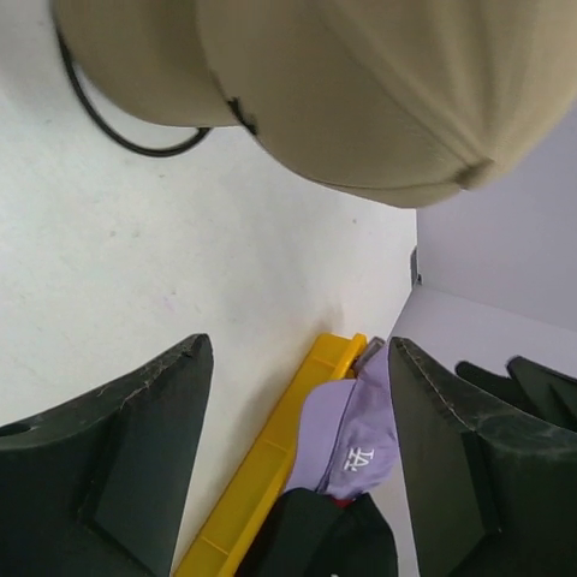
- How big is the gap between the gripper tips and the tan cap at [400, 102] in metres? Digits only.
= 0.093
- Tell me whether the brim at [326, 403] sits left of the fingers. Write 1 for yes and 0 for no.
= 0
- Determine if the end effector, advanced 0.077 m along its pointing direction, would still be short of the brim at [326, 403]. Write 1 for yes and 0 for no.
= 1
